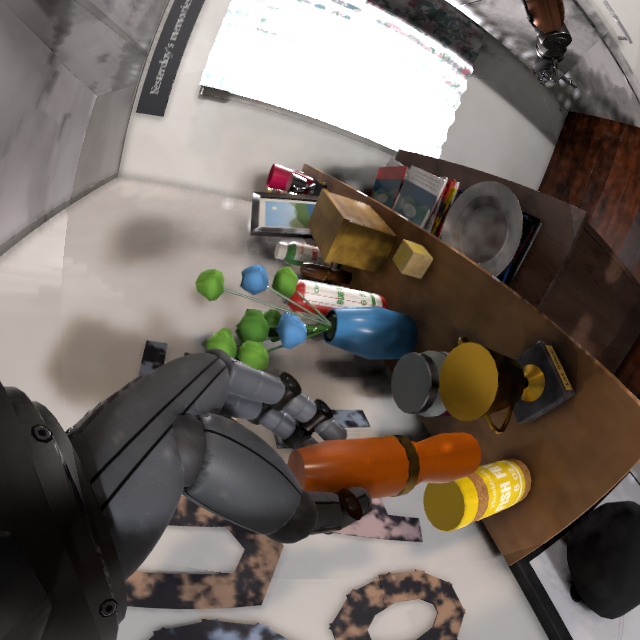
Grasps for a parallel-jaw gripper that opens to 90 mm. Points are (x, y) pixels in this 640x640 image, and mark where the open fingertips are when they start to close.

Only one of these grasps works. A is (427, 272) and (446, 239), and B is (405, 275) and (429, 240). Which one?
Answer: B

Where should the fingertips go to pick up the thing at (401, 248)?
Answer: [[412, 283], [429, 242]]

